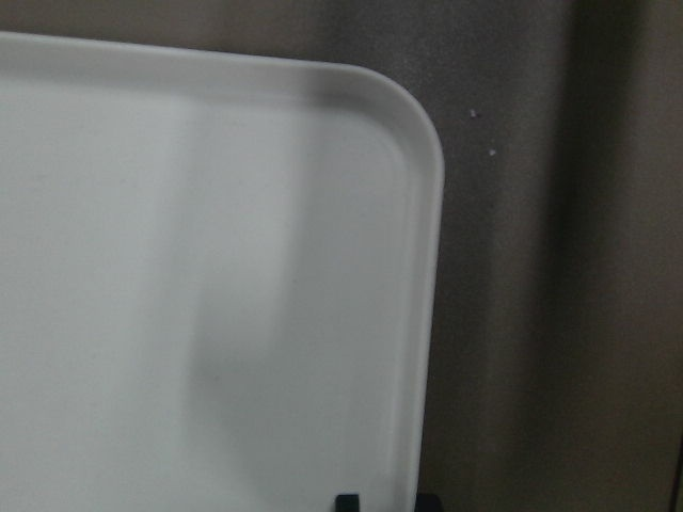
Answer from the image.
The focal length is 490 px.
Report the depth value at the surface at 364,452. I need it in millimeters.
About 158 millimeters.

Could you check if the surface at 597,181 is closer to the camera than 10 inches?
Yes

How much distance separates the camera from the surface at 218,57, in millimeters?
169 millimeters.

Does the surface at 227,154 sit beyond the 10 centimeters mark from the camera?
Yes

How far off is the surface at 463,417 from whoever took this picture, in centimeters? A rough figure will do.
Depth: 16 centimeters.

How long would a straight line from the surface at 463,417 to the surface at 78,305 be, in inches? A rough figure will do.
Straight line: 5 inches.

